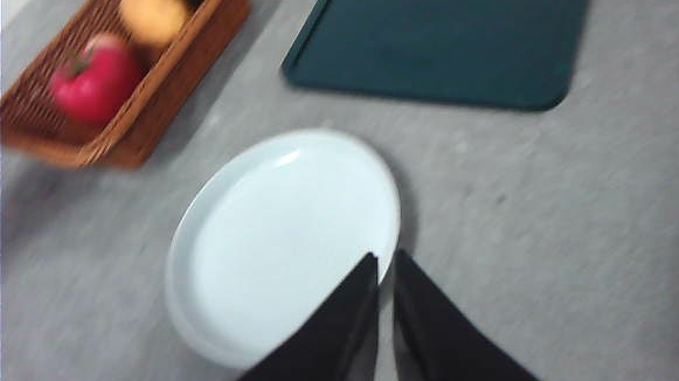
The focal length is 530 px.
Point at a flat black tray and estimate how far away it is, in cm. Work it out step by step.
Pixel: (444, 36)
Endpoints: (297, 37), (581, 37)
Apparent span = 581 - 297 = 284 px
True span ~ 26.7 cm
Depth = focal length * true span / apparent span = 530 * 26.7 / 284 = 49.8 cm
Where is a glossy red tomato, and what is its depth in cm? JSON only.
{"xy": [94, 81], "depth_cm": 49.3}
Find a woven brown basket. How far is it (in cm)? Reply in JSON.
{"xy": [175, 61], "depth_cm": 48.6}
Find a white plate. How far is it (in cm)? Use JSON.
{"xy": [281, 239], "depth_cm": 40.2}
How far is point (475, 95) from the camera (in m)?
0.42
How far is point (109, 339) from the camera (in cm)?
40.5
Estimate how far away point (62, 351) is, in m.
0.41
